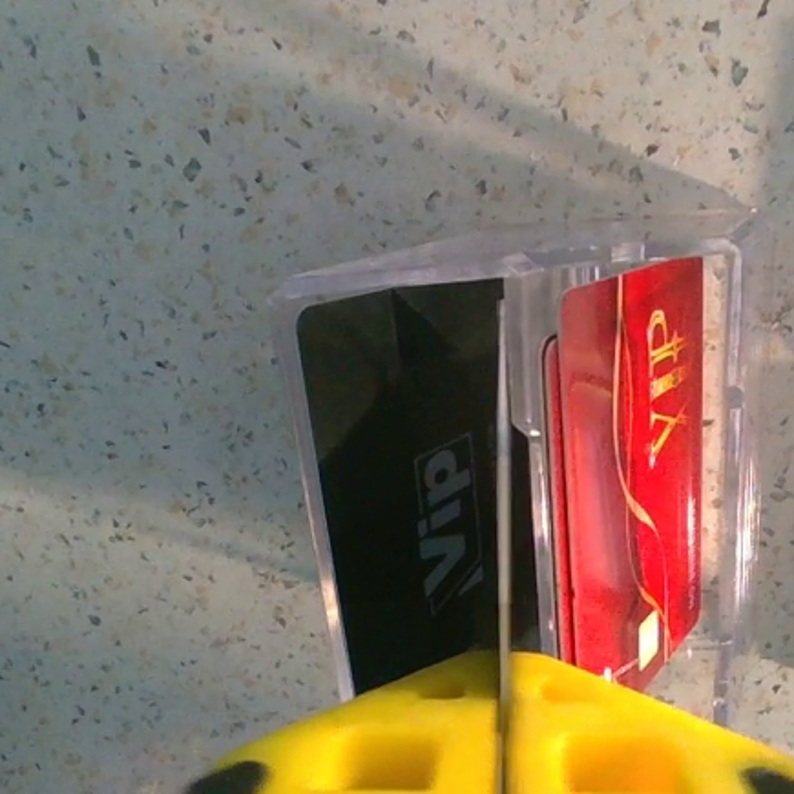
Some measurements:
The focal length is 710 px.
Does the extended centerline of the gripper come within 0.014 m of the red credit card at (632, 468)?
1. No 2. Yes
1
